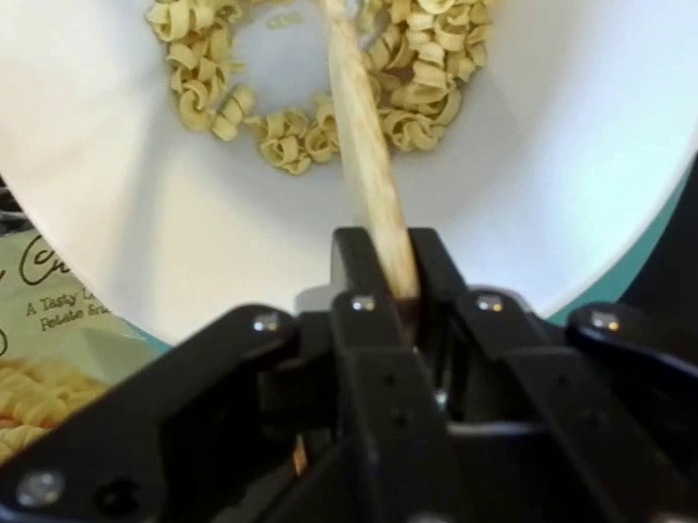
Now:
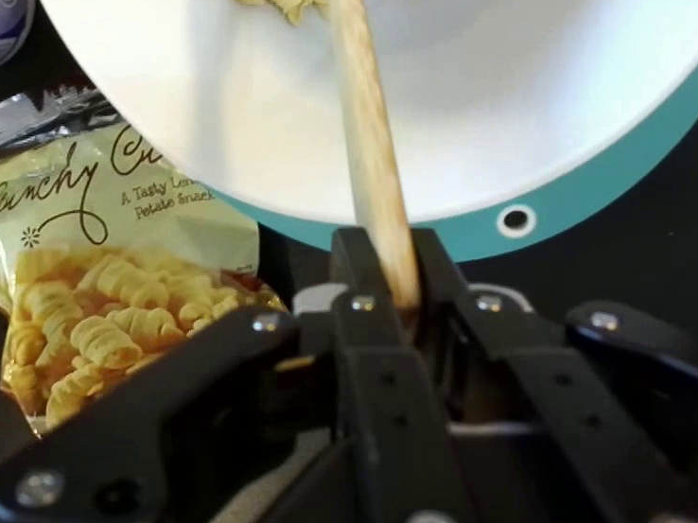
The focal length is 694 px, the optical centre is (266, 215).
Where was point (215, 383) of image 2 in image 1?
on the gripper
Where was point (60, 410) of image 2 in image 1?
out of view
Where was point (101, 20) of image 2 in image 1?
[39, 144]
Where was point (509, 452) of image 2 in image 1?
on the gripper
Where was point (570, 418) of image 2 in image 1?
on the gripper
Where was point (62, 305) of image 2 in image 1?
out of view
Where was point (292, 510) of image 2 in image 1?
on the gripper
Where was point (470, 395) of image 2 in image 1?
on the gripper
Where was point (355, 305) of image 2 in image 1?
on the gripper
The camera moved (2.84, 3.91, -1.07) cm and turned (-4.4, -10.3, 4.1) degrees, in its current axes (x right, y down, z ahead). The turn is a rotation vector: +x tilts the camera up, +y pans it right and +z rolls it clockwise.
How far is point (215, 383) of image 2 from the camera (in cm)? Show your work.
In image 1: it moves with the camera, so can't triangulate
Depth by eye: about 10.6 cm
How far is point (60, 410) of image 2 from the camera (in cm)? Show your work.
In image 1: out of view, so can't triangulate
Depth by eye: about 45.2 cm
